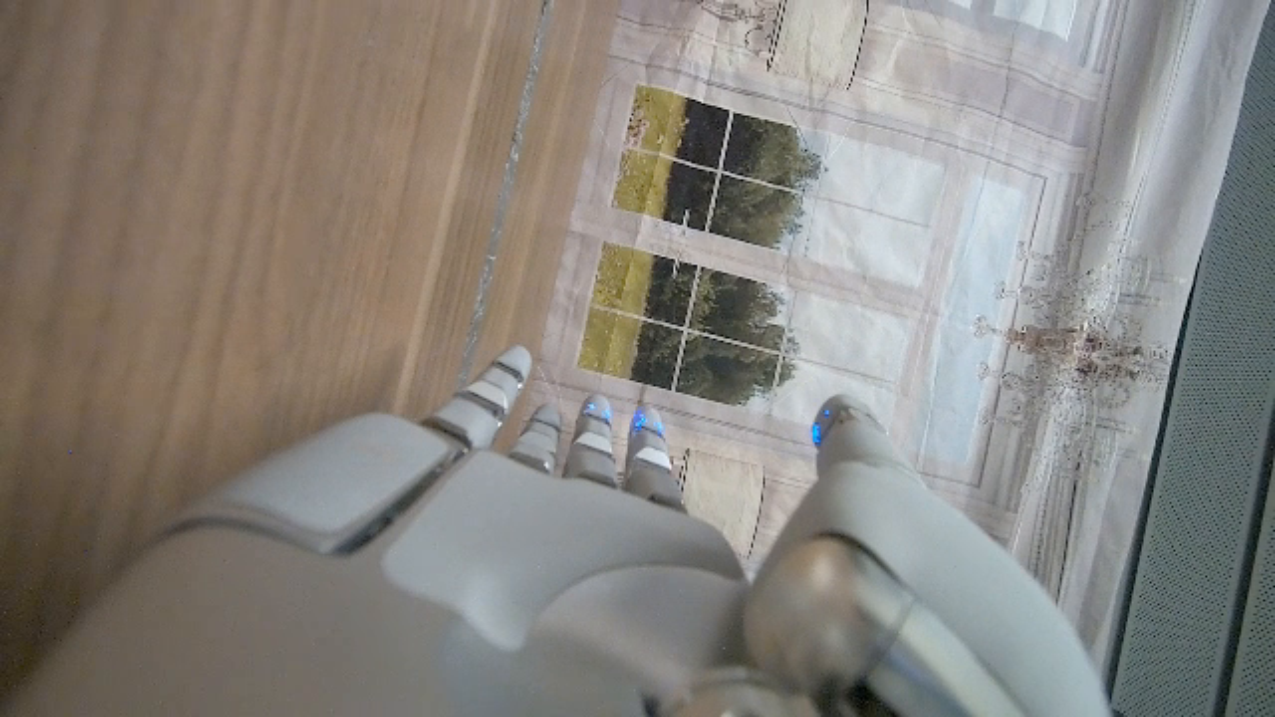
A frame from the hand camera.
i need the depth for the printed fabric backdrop 0.587 m
